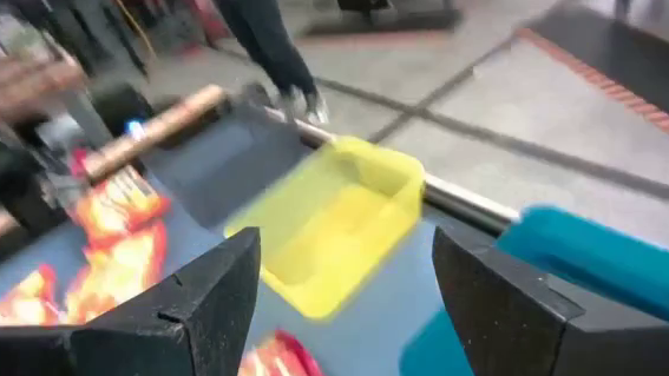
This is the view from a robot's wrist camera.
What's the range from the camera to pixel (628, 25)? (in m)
2.15 meters.
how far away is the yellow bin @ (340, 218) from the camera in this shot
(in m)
0.45 meters.
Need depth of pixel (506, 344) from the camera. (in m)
0.08 meters.
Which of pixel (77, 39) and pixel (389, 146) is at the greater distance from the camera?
Pixel (77, 39).
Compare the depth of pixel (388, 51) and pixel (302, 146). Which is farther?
Pixel (388, 51).
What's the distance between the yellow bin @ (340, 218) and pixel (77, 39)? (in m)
4.55 meters.
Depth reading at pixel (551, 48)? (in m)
2.18 meters.
